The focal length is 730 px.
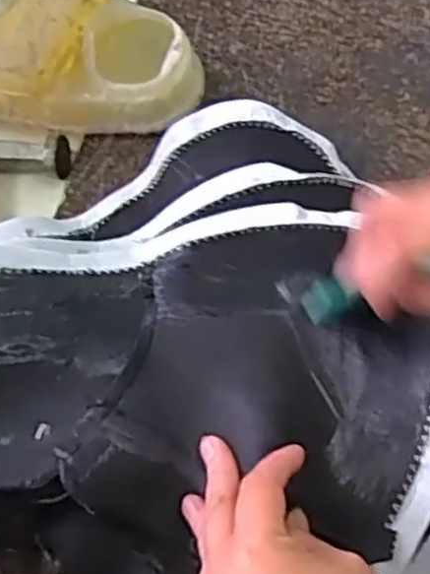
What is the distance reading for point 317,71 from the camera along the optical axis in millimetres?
529

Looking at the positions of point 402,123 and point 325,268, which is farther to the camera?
point 402,123

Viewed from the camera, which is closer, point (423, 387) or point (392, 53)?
point (423, 387)

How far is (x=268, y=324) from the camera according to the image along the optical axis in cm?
44.3

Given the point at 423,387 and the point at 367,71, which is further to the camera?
the point at 367,71

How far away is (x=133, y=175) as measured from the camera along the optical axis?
0.516 metres

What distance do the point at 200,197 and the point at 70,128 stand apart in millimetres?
123

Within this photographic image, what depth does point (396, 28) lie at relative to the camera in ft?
1.748

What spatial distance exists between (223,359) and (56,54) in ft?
0.788

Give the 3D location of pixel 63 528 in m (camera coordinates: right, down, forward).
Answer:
(-0.079, 0.125, 0.410)

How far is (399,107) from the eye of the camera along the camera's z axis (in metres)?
0.509

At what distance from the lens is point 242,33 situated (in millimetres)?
547

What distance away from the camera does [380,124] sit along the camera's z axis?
0.507 metres

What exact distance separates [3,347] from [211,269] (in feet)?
0.415

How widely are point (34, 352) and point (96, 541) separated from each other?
4.14 inches

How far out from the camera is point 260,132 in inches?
18.04

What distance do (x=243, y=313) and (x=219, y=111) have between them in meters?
0.128

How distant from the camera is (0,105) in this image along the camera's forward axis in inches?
20.84

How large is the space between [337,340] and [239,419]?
7.4 cm

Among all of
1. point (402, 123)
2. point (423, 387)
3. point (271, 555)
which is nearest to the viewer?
point (271, 555)

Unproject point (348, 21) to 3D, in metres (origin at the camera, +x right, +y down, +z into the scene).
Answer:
(0.103, -0.204, 0.541)

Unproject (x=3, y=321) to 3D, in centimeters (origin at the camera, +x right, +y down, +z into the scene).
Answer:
(-11.5, 1.7, 41.5)

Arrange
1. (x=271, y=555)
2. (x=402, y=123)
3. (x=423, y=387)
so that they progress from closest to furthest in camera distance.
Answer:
(x=271, y=555), (x=423, y=387), (x=402, y=123)
